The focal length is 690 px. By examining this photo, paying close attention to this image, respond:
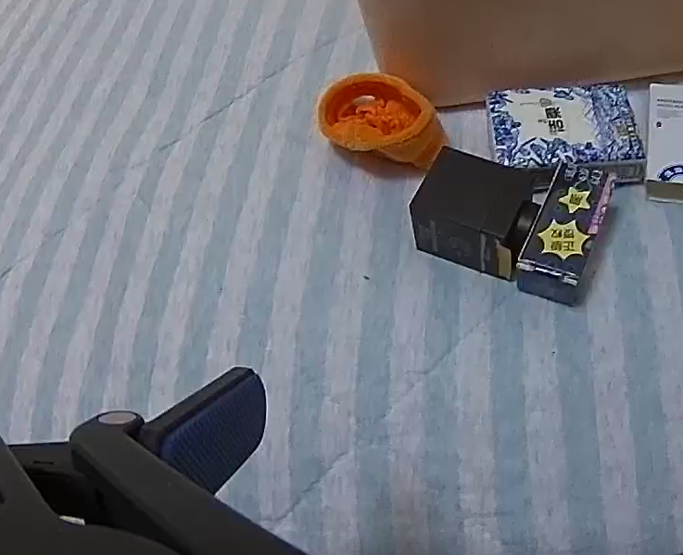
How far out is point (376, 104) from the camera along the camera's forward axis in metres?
0.303

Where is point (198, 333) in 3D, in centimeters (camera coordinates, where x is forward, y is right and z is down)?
(27.6, -5.8, 2.3)

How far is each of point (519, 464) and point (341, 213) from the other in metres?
0.128

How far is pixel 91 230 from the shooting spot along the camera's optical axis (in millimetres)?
319

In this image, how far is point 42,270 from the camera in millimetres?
311

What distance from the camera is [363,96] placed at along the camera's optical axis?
0.305 meters

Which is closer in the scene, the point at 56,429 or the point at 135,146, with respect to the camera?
the point at 56,429

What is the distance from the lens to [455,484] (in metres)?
0.226

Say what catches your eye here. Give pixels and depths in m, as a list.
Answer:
- soft bed (60, 123): 0.369 m

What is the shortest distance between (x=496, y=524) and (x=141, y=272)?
181mm

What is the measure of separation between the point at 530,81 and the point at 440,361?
0.449 feet

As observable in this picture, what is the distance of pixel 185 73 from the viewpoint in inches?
14.56

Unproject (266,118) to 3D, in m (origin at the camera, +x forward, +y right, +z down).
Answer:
(0.335, -0.039, -0.077)

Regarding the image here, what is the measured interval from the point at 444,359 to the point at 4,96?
32.6 cm

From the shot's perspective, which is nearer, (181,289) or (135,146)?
(181,289)

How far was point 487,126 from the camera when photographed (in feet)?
0.938

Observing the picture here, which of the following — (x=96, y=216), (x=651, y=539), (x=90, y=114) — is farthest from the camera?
(x=90, y=114)

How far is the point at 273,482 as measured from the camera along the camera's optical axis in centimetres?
24.0
